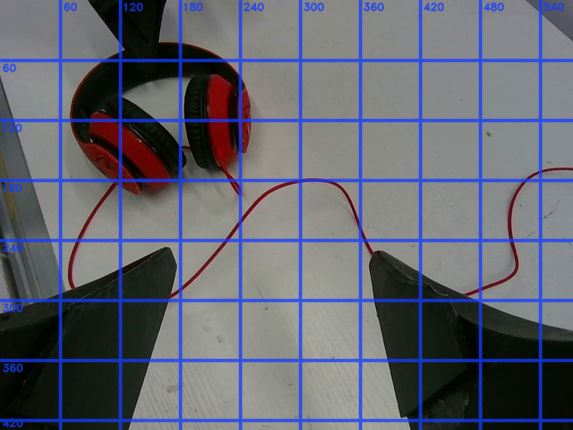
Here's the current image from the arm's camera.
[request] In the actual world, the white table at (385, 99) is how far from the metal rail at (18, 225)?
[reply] Approx. 41.8 cm.
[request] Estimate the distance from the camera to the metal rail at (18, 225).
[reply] Approx. 33.8 cm.
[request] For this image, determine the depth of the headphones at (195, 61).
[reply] Approx. 39.8 cm.
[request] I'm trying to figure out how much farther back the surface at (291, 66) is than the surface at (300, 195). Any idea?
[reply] Approx. 7.1 cm.
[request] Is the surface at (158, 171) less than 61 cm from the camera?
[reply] Yes.
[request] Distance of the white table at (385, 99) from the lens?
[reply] Approx. 42.1 cm.
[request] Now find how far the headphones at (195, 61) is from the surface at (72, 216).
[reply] Approx. 21.5 cm.
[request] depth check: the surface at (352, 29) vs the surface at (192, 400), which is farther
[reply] The surface at (352, 29).
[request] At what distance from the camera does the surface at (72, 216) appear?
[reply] Approx. 34.4 cm.
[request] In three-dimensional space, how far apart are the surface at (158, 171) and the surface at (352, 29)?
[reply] Approx. 33.3 cm.
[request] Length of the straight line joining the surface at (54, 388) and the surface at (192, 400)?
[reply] Approx. 24.1 cm.
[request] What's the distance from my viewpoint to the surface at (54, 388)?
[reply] Approx. 7.3 cm.
